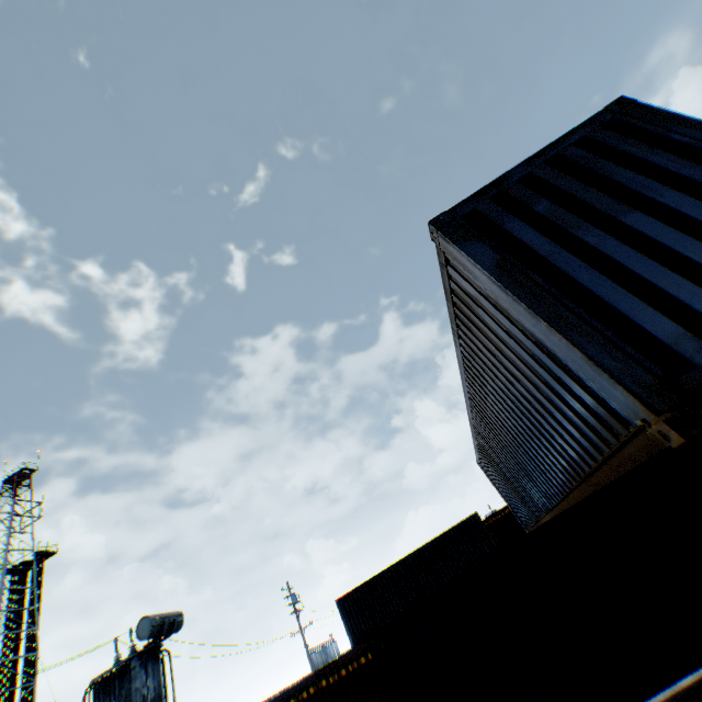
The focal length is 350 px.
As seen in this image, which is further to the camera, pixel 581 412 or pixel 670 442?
pixel 581 412

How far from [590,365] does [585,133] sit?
289 cm

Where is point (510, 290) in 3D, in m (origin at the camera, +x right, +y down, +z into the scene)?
(1.48, -0.56, 3.25)

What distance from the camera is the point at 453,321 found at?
5590 millimetres

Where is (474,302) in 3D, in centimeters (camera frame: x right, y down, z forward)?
(153, -61, 436)

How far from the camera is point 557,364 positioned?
11.1 ft

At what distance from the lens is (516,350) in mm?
4039

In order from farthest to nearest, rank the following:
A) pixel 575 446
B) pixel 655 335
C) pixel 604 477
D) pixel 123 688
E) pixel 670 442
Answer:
1. pixel 123 688
2. pixel 575 446
3. pixel 604 477
4. pixel 655 335
5. pixel 670 442

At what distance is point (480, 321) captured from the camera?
4.54 metres

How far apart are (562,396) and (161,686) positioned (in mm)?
18378

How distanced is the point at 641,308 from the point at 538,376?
1334mm

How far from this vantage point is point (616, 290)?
115 inches

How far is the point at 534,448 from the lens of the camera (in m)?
5.72

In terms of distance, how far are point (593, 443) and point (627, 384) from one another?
56.7 inches

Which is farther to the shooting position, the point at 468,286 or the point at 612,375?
the point at 468,286

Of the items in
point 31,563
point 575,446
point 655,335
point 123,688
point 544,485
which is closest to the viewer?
point 655,335

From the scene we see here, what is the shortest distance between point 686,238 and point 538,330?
4.50ft

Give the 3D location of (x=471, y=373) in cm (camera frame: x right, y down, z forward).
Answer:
(225, 42, 657)

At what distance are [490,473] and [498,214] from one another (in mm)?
10786

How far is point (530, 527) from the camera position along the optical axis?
10797 mm

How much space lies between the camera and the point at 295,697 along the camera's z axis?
45.1 feet

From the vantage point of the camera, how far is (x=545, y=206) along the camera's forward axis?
3604 millimetres

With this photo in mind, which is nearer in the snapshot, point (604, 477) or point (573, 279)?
point (573, 279)
